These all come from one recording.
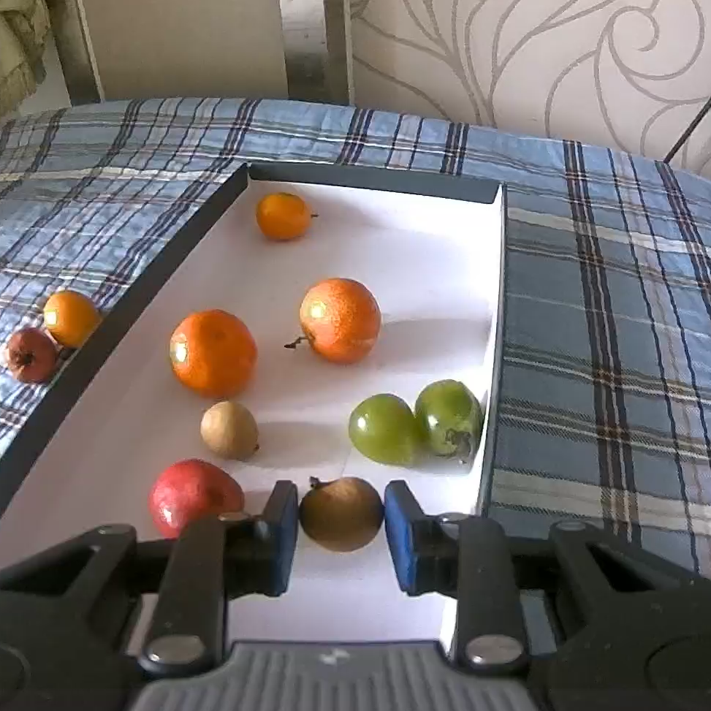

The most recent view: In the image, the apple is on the left.
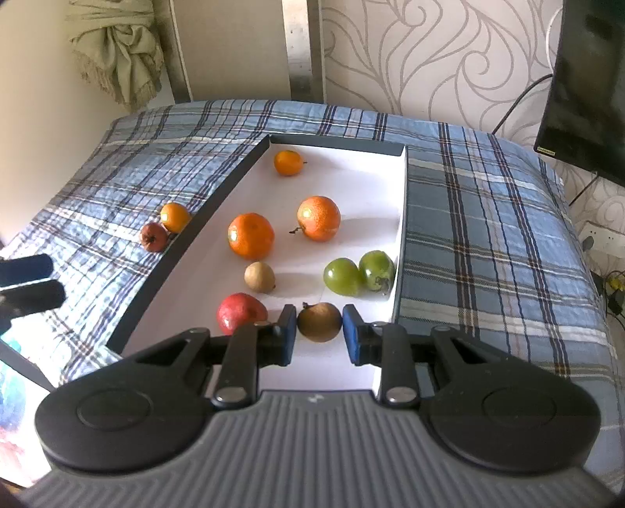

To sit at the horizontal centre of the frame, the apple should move right.
